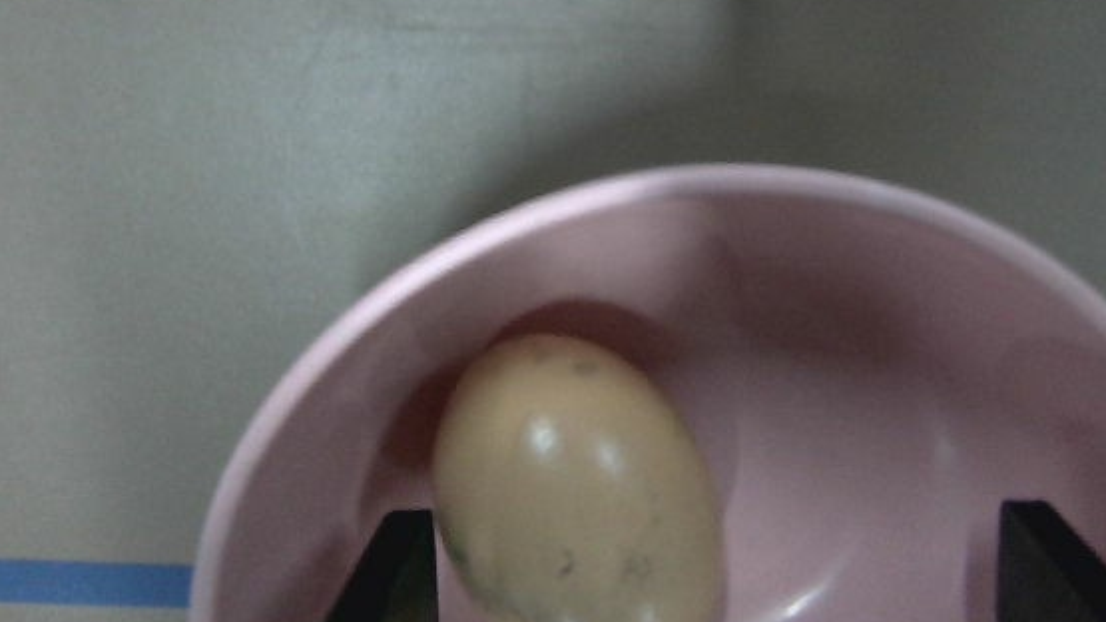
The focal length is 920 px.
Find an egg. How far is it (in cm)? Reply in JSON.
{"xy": [570, 523], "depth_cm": 13.5}
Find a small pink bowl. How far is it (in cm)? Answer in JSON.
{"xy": [891, 373], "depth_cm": 15.7}
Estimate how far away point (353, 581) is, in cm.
12.2
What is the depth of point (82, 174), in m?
0.156
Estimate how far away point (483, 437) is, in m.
0.136
